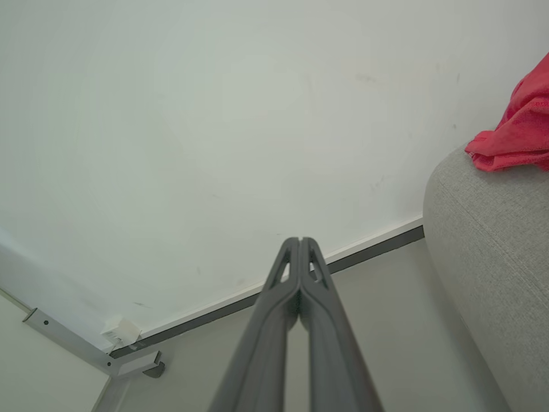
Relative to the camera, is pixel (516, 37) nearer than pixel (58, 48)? Yes
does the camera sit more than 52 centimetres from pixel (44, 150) Yes
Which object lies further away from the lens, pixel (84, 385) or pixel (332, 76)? It would be pixel (84, 385).
